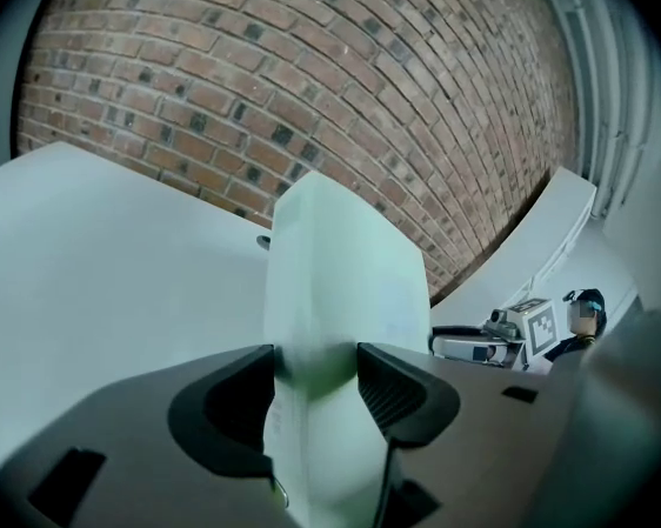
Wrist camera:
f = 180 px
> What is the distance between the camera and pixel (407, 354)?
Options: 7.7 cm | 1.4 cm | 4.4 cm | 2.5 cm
7.7 cm
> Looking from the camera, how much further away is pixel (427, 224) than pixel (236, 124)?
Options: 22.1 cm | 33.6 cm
33.6 cm
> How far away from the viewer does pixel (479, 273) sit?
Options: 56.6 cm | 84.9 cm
84.9 cm
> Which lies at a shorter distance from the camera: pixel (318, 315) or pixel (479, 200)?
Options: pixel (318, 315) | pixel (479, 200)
pixel (318, 315)
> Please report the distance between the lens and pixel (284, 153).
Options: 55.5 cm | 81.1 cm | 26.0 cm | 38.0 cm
38.0 cm
